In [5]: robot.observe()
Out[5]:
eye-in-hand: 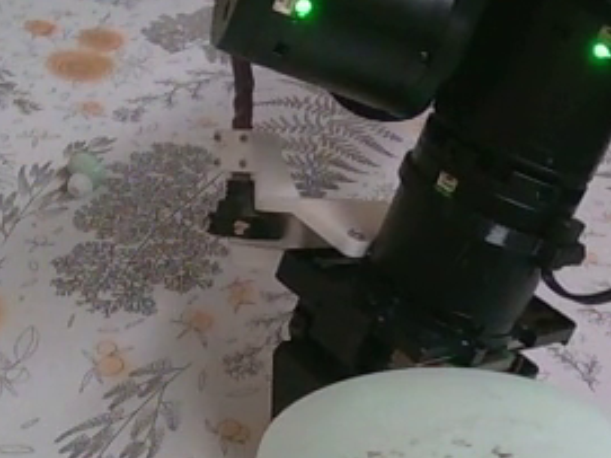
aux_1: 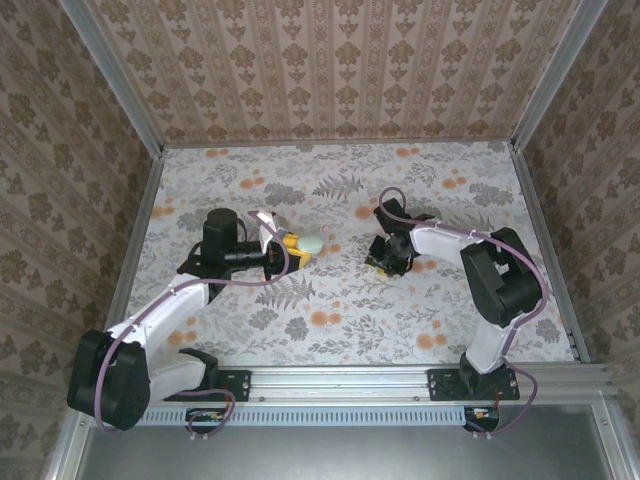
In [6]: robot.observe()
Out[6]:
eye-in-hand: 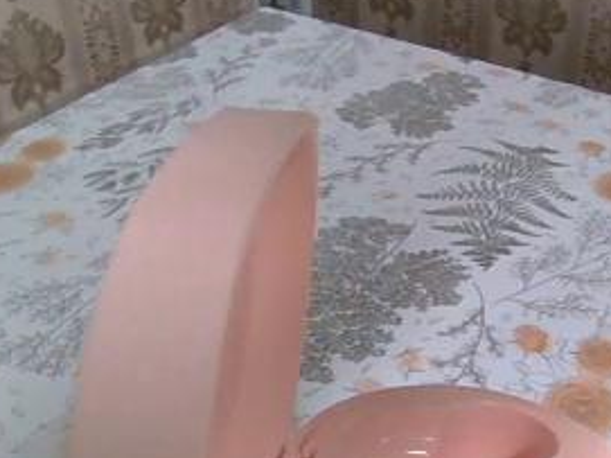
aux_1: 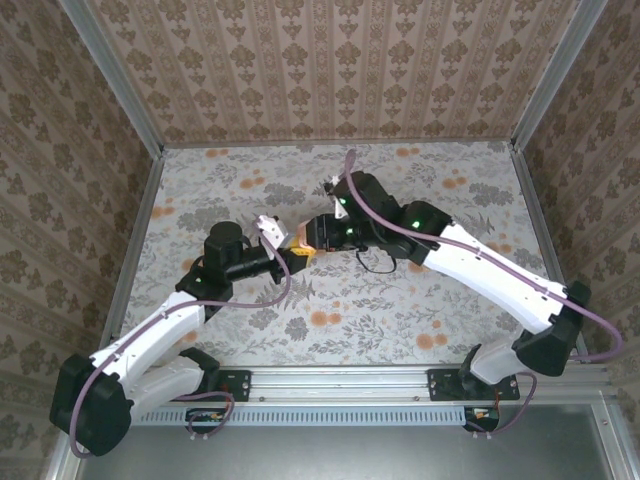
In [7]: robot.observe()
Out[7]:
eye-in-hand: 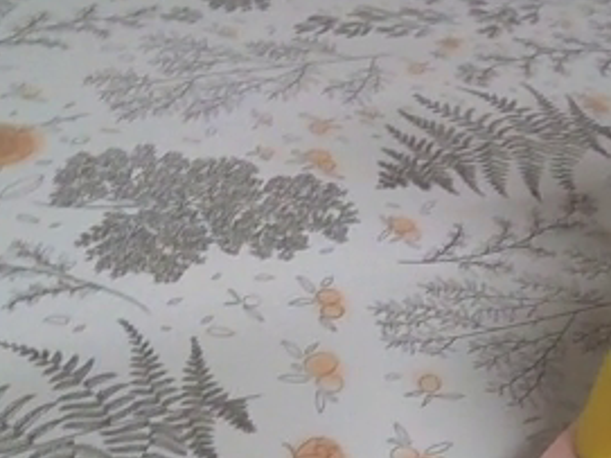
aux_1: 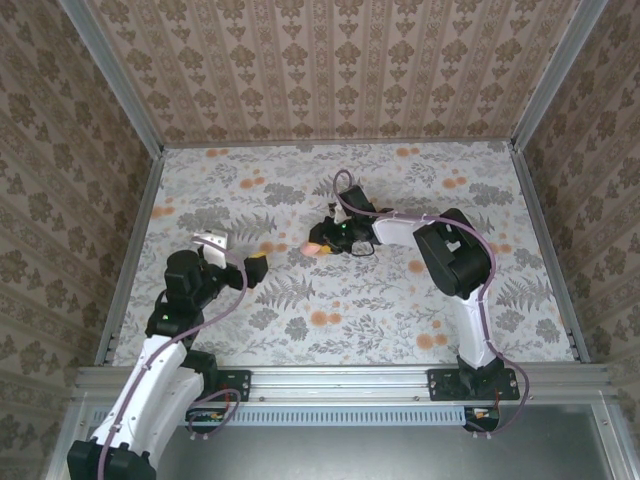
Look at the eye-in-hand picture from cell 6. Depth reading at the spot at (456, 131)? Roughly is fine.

Around 649 mm.

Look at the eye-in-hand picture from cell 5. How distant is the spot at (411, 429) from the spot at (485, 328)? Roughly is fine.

Around 202 mm.

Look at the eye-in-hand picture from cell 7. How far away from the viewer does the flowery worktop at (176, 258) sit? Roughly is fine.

Around 381 mm.

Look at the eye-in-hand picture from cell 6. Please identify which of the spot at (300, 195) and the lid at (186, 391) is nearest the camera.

The lid at (186, 391).

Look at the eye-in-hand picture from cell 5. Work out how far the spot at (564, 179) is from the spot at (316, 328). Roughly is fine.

Around 90 mm.

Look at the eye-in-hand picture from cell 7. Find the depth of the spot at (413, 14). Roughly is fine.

Around 568 mm.

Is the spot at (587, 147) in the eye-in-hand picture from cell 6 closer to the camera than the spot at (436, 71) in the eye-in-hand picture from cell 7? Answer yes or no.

No.

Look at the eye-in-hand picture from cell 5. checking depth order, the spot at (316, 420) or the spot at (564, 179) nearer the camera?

The spot at (316, 420).

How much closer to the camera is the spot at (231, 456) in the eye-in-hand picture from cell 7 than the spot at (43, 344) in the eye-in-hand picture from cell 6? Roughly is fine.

165 mm.

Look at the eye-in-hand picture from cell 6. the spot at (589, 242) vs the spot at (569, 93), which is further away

The spot at (569, 93).

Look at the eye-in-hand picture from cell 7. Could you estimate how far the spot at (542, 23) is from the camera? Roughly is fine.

Around 583 mm.

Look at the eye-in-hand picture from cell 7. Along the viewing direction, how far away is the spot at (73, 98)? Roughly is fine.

Around 458 mm.

